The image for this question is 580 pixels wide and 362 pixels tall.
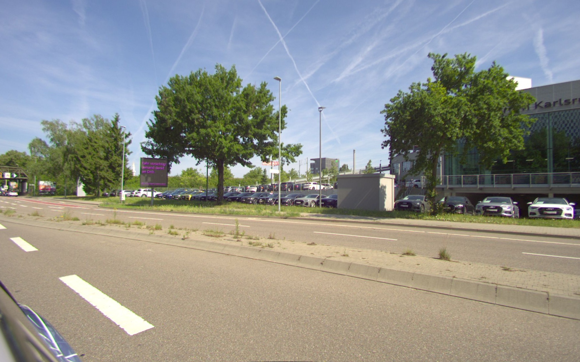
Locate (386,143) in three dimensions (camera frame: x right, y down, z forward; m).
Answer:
(6.10, -2.15, 18.22)

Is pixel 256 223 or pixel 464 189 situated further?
pixel 464 189

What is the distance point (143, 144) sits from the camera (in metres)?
29.3

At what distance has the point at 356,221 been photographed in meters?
16.0

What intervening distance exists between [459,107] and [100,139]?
50.3 m

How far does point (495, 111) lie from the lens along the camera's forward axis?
49.6ft

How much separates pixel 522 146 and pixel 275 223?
12575 mm

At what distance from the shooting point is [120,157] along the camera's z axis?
159ft

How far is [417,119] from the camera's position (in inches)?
634

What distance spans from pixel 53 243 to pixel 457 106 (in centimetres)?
1634

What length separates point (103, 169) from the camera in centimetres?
4711

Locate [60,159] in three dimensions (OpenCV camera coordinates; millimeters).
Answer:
(-51352, -4648, 68670)

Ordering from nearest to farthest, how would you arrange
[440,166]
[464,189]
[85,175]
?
[440,166] → [464,189] → [85,175]

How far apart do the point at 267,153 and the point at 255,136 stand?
351 centimetres

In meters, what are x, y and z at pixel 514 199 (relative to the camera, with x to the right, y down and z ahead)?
(38.95, 3.27, 51.24)

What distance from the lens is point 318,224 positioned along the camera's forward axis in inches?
574

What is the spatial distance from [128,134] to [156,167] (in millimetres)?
24108

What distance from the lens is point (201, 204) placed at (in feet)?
113

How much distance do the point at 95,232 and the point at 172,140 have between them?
66.6 ft

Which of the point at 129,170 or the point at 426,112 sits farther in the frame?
the point at 129,170

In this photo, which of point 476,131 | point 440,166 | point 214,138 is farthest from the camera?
point 214,138

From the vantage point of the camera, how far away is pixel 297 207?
25.4 metres

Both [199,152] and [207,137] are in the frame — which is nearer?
[207,137]
